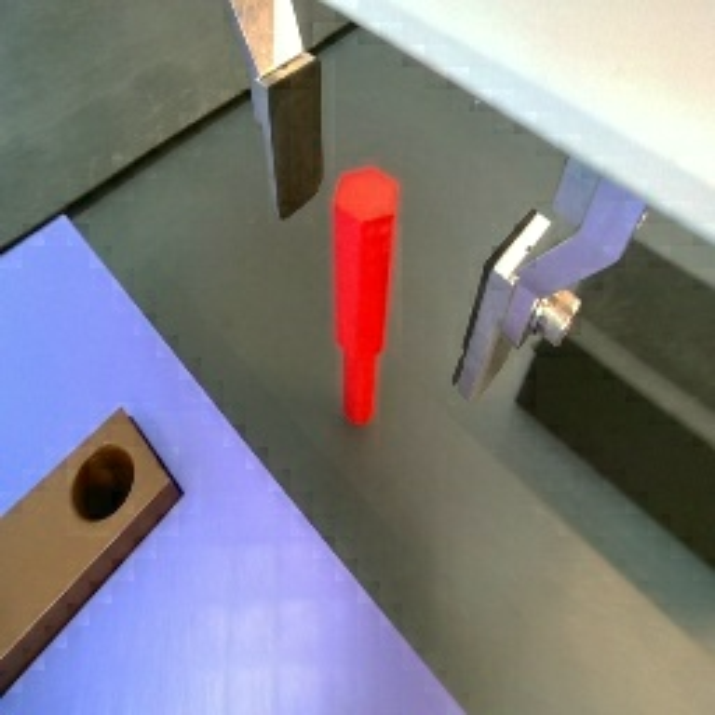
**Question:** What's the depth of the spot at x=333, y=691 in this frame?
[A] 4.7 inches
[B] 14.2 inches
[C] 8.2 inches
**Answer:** [A] 4.7 inches

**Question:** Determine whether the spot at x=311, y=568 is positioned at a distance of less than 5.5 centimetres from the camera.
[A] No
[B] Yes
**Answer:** [A] No

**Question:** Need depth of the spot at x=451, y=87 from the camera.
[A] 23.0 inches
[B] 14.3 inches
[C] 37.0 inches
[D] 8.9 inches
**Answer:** [B] 14.3 inches

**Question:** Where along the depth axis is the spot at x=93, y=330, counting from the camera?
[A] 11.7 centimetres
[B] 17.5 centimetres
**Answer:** [B] 17.5 centimetres

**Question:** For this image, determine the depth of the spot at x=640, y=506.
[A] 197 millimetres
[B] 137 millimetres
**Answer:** [A] 197 millimetres

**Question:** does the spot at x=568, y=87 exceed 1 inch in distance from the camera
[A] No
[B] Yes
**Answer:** [B] Yes

